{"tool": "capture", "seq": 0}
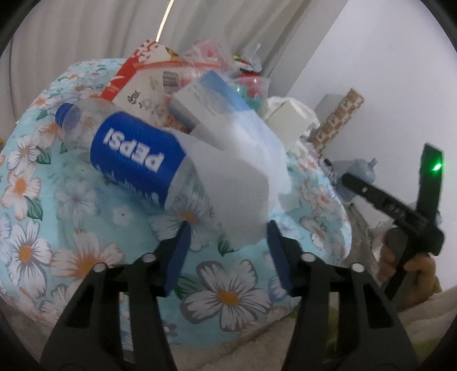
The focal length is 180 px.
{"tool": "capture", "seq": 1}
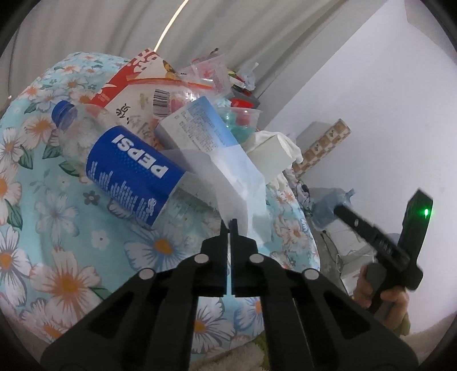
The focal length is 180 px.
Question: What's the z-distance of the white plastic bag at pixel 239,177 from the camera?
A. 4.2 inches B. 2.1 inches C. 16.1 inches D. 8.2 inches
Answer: D. 8.2 inches

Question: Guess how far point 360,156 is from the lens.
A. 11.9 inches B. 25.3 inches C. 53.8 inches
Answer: C. 53.8 inches

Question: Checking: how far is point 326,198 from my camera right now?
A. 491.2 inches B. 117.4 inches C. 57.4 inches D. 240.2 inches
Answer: C. 57.4 inches

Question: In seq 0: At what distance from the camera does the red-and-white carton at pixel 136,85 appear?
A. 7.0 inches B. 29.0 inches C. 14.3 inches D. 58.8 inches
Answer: A. 7.0 inches

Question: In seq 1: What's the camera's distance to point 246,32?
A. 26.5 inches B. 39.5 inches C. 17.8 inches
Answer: B. 39.5 inches

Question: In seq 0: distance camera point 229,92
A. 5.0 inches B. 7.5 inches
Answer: B. 7.5 inches

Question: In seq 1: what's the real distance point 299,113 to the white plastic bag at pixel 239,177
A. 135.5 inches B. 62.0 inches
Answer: B. 62.0 inches

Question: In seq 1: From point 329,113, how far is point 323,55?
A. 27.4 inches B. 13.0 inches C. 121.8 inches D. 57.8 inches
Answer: A. 27.4 inches

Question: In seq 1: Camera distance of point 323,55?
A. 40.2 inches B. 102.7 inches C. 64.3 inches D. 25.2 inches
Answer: A. 40.2 inches

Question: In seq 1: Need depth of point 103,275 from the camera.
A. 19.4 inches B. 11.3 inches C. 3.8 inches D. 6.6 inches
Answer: C. 3.8 inches

